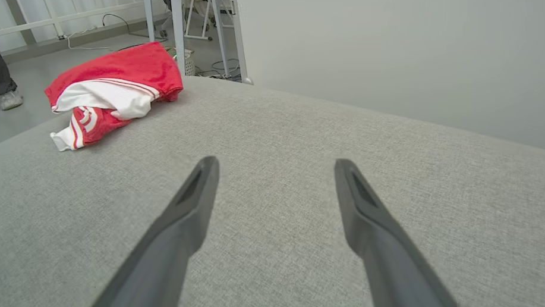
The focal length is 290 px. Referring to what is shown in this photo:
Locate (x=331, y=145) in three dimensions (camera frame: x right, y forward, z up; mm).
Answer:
(64, 318, 9)

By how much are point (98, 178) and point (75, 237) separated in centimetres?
7.7

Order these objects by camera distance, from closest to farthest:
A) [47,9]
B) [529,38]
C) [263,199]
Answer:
[263,199]
[529,38]
[47,9]

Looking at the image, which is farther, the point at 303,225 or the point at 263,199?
the point at 263,199

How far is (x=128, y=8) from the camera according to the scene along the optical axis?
9.155 ft

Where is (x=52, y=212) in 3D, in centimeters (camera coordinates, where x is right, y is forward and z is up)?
(-21.3, 27.6, -5.7)

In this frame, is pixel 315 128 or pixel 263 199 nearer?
pixel 263 199

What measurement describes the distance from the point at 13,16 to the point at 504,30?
10.488 ft

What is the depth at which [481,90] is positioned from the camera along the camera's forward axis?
1.606 feet

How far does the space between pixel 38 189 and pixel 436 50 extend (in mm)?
617

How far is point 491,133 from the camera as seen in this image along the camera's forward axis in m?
0.509

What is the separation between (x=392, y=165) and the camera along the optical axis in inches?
11.19

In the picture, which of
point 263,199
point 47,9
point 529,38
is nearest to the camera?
point 263,199

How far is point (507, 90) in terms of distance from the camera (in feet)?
1.522

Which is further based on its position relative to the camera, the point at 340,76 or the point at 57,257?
the point at 340,76

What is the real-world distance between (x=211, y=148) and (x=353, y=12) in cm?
42.7

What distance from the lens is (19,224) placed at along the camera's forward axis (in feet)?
0.888

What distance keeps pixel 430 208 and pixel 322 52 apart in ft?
1.641

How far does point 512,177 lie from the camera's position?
10.35 inches

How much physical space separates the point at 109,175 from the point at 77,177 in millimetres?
38

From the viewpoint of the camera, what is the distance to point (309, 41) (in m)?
0.664

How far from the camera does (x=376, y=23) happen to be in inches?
21.50

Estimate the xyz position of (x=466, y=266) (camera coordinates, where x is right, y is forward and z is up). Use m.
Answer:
(0.127, 0.193, -0.074)
